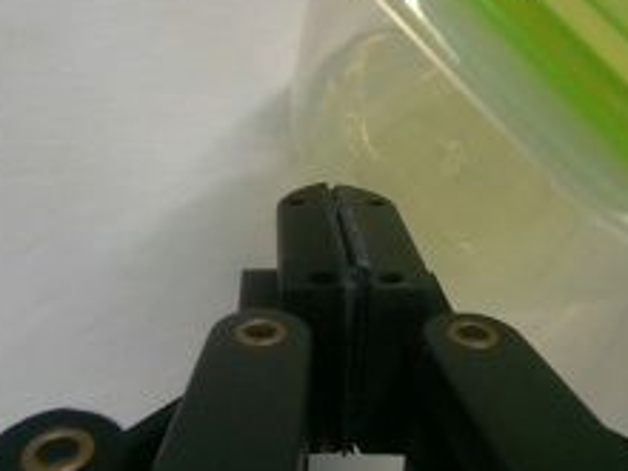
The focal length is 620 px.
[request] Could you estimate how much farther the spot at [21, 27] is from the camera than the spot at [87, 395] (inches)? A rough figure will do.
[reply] approximately 1 in
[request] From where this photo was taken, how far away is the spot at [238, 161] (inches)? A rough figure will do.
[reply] approximately 5 in
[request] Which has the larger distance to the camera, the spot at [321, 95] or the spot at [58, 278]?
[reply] the spot at [321, 95]
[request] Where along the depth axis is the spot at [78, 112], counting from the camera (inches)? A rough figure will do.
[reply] approximately 5 in
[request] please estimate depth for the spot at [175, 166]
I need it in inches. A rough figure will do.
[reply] approximately 5 in
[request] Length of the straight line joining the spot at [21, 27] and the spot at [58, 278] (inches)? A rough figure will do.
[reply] approximately 2 in
